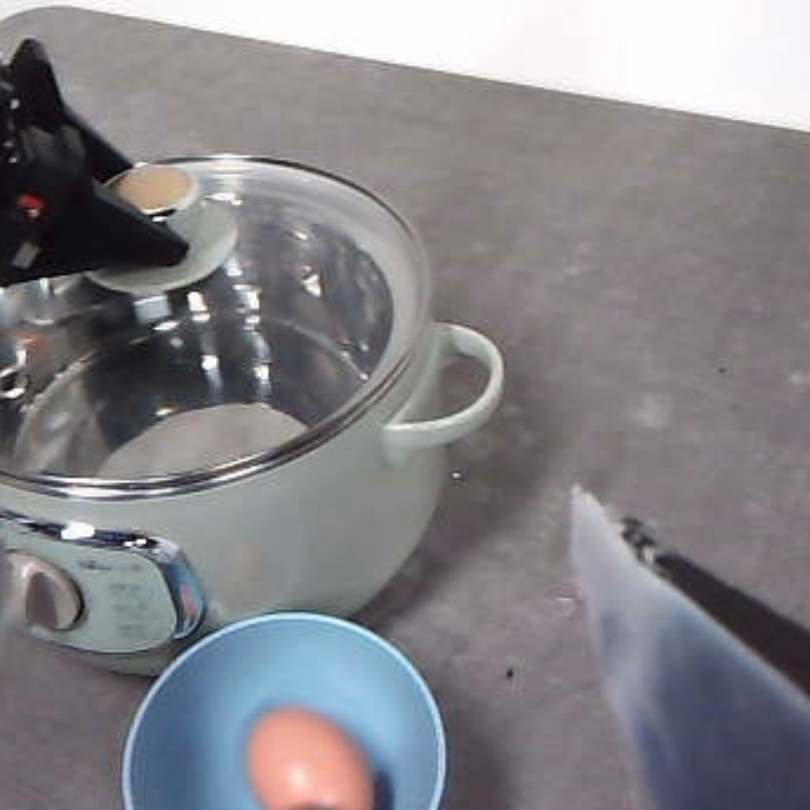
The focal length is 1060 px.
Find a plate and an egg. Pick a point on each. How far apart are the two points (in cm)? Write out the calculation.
Plate: pixel (175, 761), depth ≈ 41.8 cm
Egg: pixel (314, 761), depth ≈ 40.6 cm
Offset in the image plane ≈ 5.5 cm
Depth offset = 41.8 - 40.6 = 1.2 cm
Straight-line distance = √(offset in the image plane² + depth offset²) = √(5.5² + 1.2²) = 5.6 cm
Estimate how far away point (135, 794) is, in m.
0.394
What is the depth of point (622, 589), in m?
0.117
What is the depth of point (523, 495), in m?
0.546
